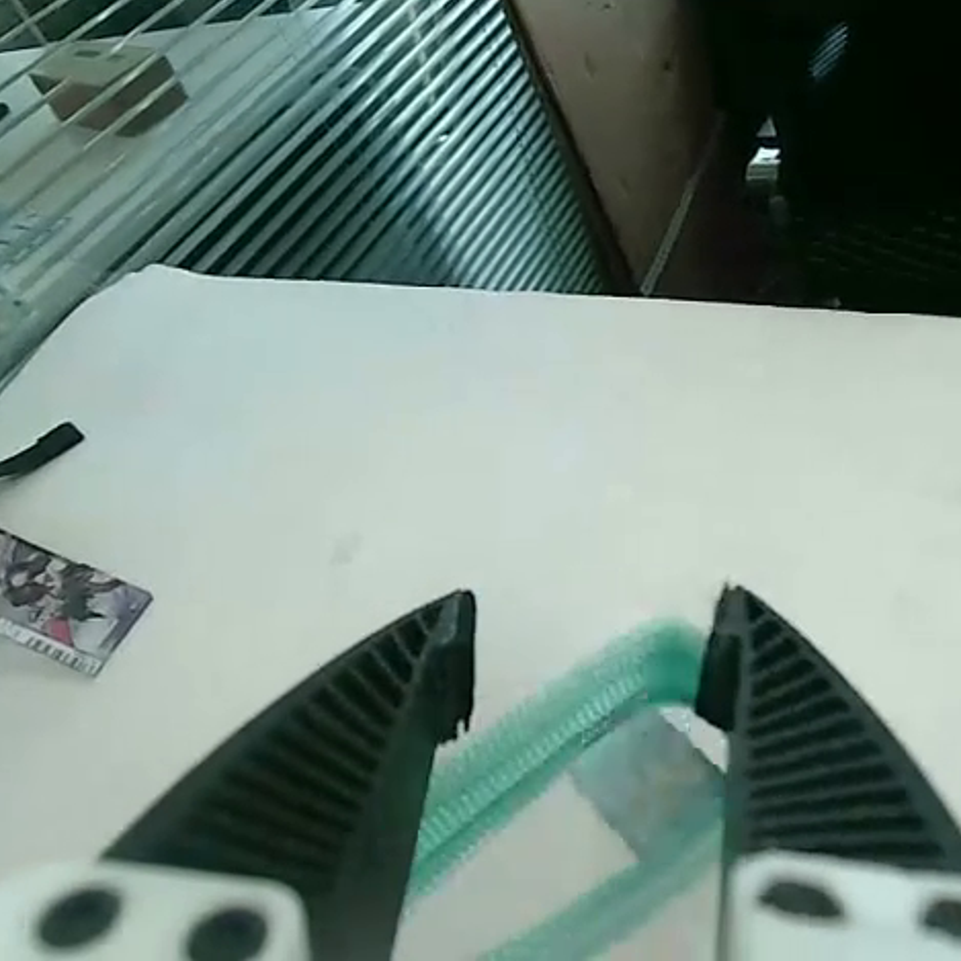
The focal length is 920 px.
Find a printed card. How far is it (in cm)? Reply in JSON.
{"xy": [35, 595], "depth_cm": 47.5}
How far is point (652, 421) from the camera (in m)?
0.465
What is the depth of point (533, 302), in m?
0.561
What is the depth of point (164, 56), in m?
0.832
